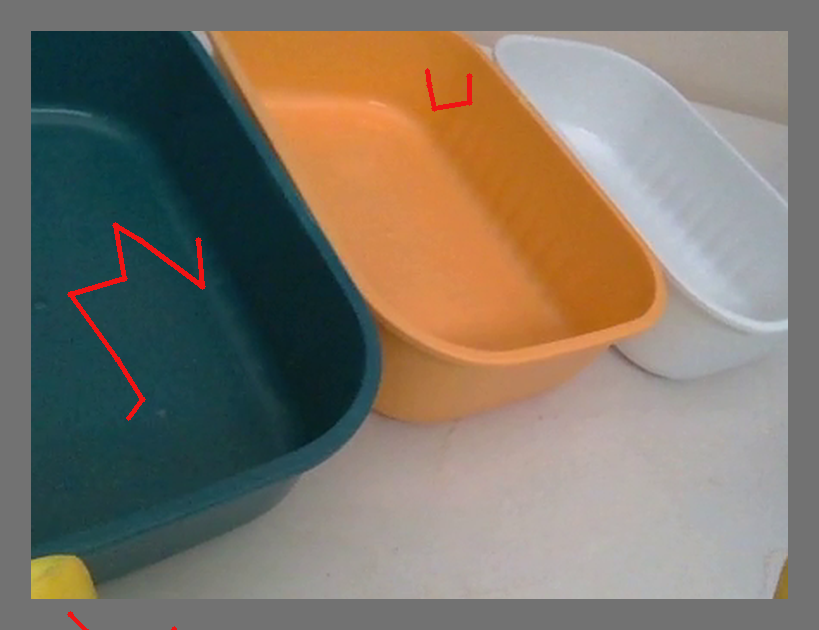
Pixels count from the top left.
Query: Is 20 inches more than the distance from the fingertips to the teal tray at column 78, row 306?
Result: Yes.
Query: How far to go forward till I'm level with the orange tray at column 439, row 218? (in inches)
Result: For the fingertips to be even with the orange tray at column 439, row 218, the arm must advance 12 inches.
